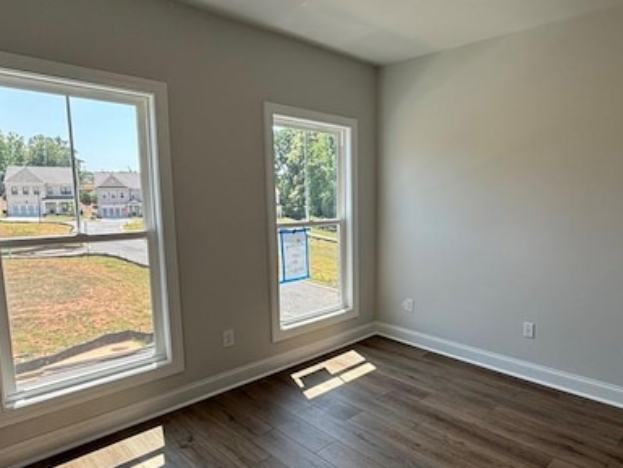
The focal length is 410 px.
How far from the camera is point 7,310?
241 centimetres

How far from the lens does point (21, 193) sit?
2.46 m

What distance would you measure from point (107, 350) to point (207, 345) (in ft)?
2.00

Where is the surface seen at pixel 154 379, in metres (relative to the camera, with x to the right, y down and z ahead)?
(-0.99, 0.96, 2.87)

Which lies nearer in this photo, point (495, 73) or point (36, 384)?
point (36, 384)

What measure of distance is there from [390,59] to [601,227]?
90.1 inches

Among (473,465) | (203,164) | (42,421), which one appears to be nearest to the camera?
(473,465)

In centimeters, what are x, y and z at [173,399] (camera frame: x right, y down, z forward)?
(-89, 112, 294)

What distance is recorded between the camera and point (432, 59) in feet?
11.5

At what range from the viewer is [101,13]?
2584 millimetres

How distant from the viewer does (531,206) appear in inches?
115

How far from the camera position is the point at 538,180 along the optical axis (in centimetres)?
288

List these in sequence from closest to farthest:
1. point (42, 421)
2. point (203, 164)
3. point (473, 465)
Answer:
1. point (473, 465)
2. point (42, 421)
3. point (203, 164)

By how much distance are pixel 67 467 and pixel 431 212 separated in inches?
120

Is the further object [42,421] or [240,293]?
[240,293]

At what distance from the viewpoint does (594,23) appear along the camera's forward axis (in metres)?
2.52

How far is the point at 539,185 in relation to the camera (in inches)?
113

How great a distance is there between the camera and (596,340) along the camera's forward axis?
261 centimetres

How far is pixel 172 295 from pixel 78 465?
1031mm

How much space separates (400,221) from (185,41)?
226 centimetres

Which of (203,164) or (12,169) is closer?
(12,169)

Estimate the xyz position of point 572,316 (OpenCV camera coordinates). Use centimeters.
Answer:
(190, 60, 273)

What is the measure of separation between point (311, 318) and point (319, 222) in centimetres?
86
